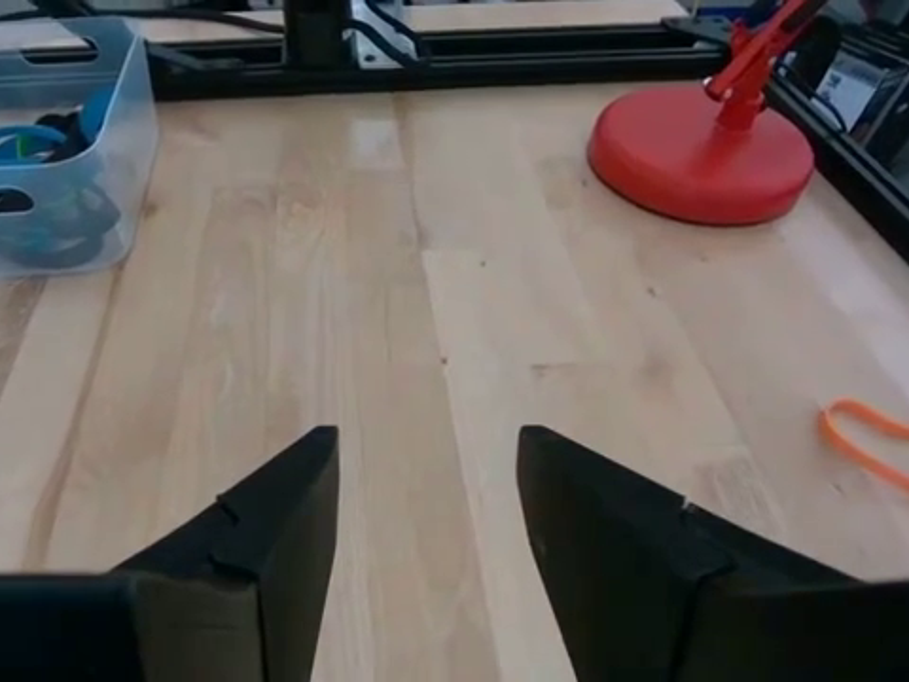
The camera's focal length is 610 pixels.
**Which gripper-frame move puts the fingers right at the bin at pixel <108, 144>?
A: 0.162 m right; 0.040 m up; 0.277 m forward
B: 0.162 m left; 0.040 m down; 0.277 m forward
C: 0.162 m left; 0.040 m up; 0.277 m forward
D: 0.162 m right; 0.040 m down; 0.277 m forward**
C

